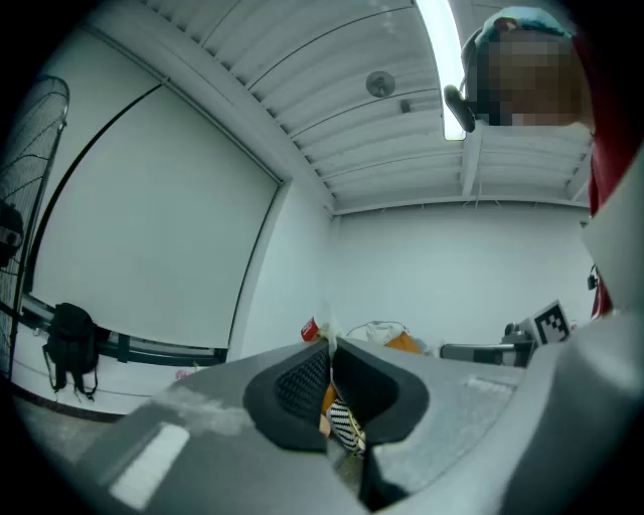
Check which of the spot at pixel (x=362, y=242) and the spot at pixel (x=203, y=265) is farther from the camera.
Probably the spot at pixel (x=362, y=242).
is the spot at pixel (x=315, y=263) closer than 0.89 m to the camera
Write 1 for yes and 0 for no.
0
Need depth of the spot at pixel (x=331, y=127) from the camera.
It's about 1.32 m away.
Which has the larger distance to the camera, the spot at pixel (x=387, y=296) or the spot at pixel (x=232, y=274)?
The spot at pixel (x=387, y=296) is the more distant one.
